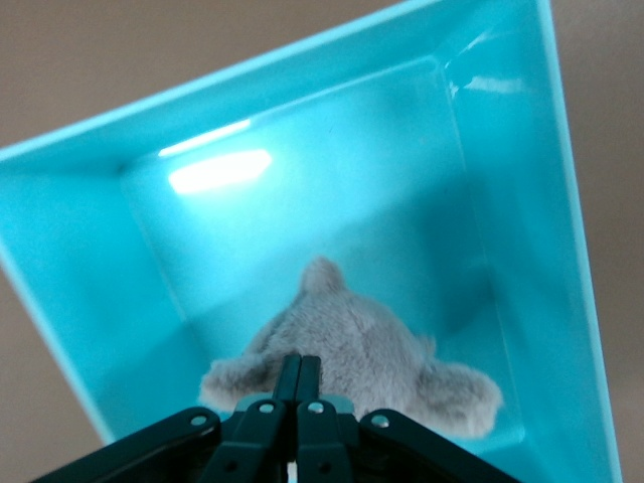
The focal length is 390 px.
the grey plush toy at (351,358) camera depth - 6.5 inches
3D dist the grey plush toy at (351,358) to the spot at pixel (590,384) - 5.1 inches
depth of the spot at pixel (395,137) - 9.9 inches
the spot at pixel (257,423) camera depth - 4.4 inches
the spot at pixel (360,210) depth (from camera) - 10.4 inches
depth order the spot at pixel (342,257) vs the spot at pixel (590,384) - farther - The spot at pixel (342,257)
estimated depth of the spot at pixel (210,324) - 11.2 inches
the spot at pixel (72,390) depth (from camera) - 11.9 inches
